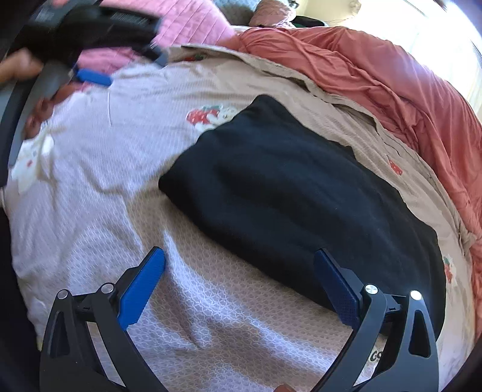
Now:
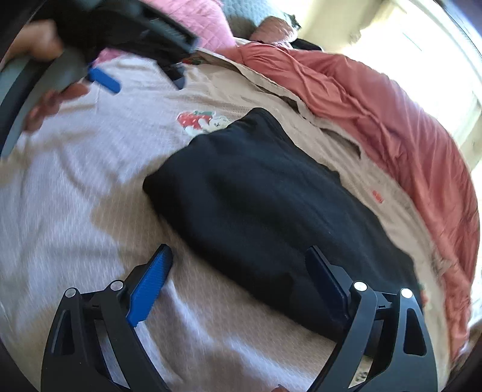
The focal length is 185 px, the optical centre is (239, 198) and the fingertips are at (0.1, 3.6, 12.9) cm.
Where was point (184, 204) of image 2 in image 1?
[195, 197]
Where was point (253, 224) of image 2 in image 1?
[258, 207]
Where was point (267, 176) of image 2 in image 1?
[271, 161]
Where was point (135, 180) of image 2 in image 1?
[152, 181]
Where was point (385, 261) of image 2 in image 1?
[401, 234]
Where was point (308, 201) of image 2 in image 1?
[313, 180]
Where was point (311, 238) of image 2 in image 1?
[315, 214]
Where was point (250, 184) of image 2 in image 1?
[254, 170]
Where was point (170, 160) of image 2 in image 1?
[180, 158]
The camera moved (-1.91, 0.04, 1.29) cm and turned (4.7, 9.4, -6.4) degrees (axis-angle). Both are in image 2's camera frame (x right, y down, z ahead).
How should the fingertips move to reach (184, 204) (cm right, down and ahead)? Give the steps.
Match in image 1: (195, 197)
Lens distortion: small
Corrected for the turn = (195, 197) rotated by (-4.7, -9.4, 6.4) degrees = (161, 206)
Disparity in x = 161 - 184 = -23 px
Pixels from centre = 161 - 239 = -78 px
Depth = (focal length * move right - pixels from centre * move ahead) / disparity = (185 * (-1.91) - (-78) * 1.29) / (-23) = (-353.35 - (-100.62)) / (-23) = -252.73 / (-23) = 11.0 cm
Right of the camera = (x - centre x) * depth / focal length = (184 - 239) * 11.0 / 185 = -3.3 cm
Down from the camera = (y - centre y) * depth / focal length = (204 - 198) * 11.0 / 185 = 0.4 cm
Offset = (right, down, depth) - fingertips = (-3.3, 0.4, 11.0) - (0.1, 3.6, 12.9) = (-3.4, -3.2, -1.9) cm
Between the fingers? no
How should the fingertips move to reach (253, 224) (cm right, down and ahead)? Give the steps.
Match in image 1: (258, 207)
Lens distortion: small
Corrected for the turn = (258, 207) rotated by (-4.7, -9.4, 6.4) degrees = (226, 223)
Disparity in x = 226 - 253 = -27 px
Pixels from centre = 226 - 239 = -13 px
Depth = (focal length * move right - pixels from centre * move ahead) / disparity = (185 * (-1.91) - (-13) * 1.29) / (-27) = (-353.35 - (-16.77)) / (-27) = -336.58 / (-27) = 12.5 cm
Right of the camera = (x - centre x) * depth / focal length = (253 - 239) * 12.5 / 185 = 0.9 cm
Down from the camera = (y - centre y) * depth / focal length = (224 - 198) * 12.5 / 185 = 1.8 cm
Offset = (right, down, depth) - fingertips = (0.9, 1.8, 12.5) - (0.1, 3.6, 12.9) = (0.8, -1.8, -0.4) cm
Between the fingers? no
